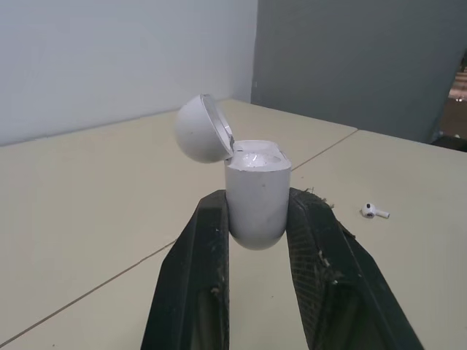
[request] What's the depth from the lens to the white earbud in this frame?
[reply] The camera is 313 mm from the white earbud.
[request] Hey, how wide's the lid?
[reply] Looks like 16 mm.
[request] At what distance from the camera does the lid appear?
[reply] It's 79 mm away.
